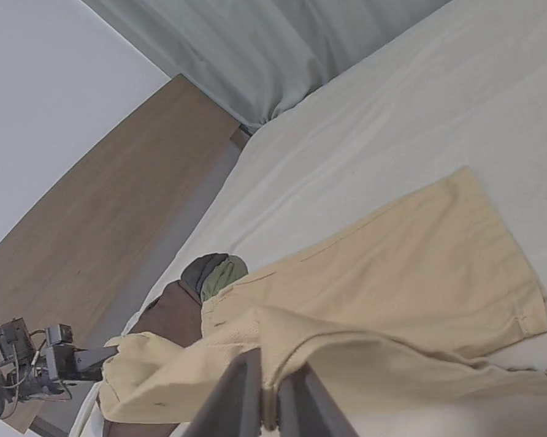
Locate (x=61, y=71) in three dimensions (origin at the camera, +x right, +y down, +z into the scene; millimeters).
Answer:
(-901, -604, 1092)

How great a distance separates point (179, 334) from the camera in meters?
0.582

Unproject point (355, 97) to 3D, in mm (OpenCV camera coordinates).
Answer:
(233, -339, 841)

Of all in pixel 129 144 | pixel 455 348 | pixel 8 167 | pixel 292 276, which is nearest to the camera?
pixel 455 348

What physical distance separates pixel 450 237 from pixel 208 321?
1.275 feet

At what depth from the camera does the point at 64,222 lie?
3.090ft

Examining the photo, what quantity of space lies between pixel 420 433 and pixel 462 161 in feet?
1.043

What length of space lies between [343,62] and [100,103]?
101.5 centimetres

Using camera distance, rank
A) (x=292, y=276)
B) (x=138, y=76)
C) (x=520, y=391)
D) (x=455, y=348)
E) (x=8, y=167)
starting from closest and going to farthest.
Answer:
(x=520, y=391)
(x=455, y=348)
(x=292, y=276)
(x=8, y=167)
(x=138, y=76)

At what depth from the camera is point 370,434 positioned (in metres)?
0.250

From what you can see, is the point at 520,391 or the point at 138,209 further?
the point at 138,209

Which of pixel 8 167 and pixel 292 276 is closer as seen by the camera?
pixel 292 276

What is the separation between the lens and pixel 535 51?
0.366 metres

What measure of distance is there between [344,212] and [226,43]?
107.3 centimetres

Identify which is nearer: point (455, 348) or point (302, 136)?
point (455, 348)

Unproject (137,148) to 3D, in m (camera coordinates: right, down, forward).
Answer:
(-0.539, -0.270, 1.176)

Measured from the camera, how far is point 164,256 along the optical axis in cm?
113.5

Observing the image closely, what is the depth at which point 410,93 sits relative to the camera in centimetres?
60.4

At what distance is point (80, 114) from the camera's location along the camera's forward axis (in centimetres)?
110.9

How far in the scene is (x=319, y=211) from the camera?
58.1cm

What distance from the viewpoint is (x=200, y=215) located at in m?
1.280

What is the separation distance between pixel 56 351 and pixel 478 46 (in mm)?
911

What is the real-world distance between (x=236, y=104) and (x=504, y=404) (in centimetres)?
147.5
